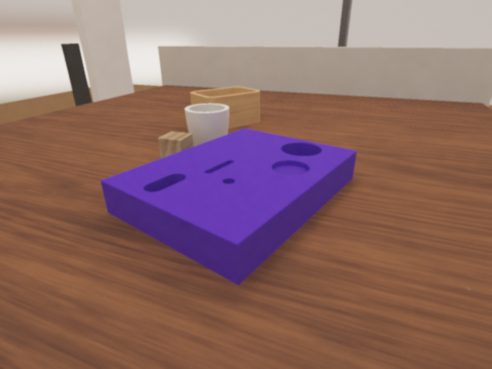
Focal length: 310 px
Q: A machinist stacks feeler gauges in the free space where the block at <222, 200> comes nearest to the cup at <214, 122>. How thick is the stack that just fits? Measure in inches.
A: 1 inch.
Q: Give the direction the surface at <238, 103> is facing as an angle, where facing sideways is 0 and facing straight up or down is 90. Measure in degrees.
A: 0°.
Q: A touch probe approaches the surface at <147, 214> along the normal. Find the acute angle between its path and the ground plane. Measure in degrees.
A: 0°.
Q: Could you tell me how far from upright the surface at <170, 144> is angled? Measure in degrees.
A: 1°.
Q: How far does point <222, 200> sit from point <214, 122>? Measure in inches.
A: 7 inches.
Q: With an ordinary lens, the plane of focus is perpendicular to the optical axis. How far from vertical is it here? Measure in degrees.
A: 26°.
